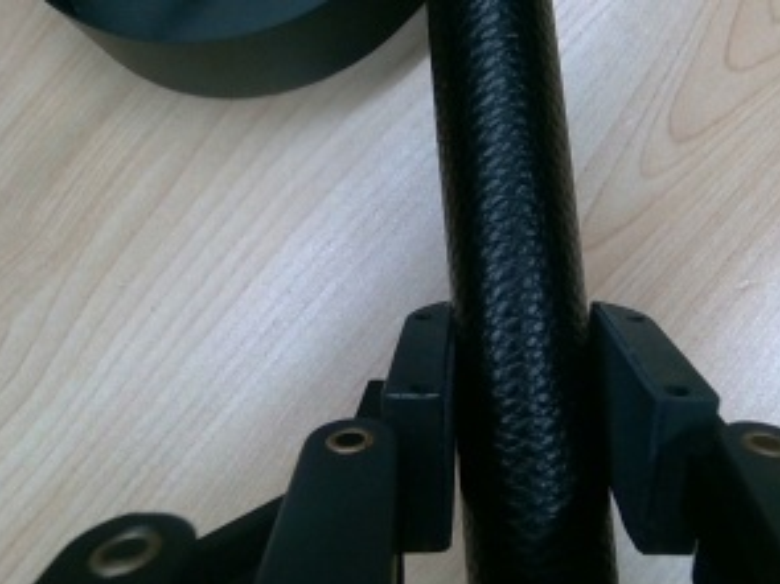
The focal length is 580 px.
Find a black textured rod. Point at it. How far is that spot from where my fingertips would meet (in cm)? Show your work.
Where the fingertips would meet: at (517, 355), depth ≈ 11.4 cm
Black textured rod: at (532, 442), depth ≈ 8.8 cm
Forward = object depth - fingertip depth = 8.8 - 11.4 = -2.6 cm
Right of the fingertips ≈ 0.0 cm
Down from the fingertips ≈ 1.2 cm
Distance = sqrt(forward^2 + right^2 + down^2) = sqrt((-2.6)^2 + 0.0^2 + 1.2^2) = 2.9 cm
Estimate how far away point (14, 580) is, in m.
0.18
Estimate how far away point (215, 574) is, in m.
0.06
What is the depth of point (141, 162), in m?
0.19
